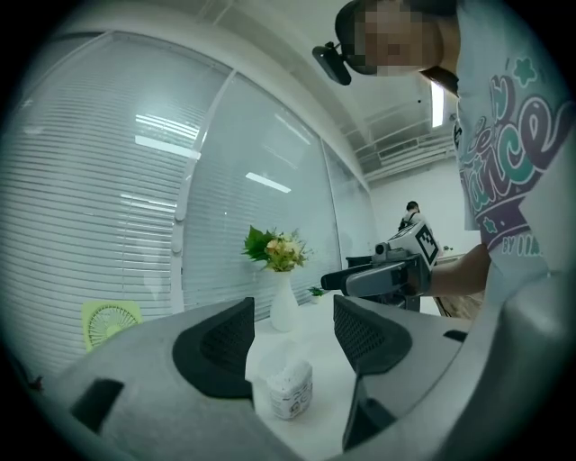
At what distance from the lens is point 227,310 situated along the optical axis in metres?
0.067

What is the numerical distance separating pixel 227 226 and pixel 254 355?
419 mm

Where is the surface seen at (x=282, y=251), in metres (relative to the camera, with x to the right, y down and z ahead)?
(-0.029, 0.058, 0.384)

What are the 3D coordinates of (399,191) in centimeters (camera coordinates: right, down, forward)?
(245.9, -93.0, 259.1)

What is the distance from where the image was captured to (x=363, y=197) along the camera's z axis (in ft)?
7.461

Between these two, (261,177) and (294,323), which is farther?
(261,177)

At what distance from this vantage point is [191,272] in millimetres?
358

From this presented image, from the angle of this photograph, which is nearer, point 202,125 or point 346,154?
point 202,125

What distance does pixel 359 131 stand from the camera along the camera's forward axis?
2.217 metres

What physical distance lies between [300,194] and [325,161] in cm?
70.3

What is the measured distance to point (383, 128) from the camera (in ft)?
6.821

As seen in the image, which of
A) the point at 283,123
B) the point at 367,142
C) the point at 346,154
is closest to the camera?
the point at 283,123

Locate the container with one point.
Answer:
(290, 390)

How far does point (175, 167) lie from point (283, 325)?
0.645 meters

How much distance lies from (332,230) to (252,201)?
2.336ft

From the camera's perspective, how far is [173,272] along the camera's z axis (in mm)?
305

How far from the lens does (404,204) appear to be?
2466mm

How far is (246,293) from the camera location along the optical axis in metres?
0.483
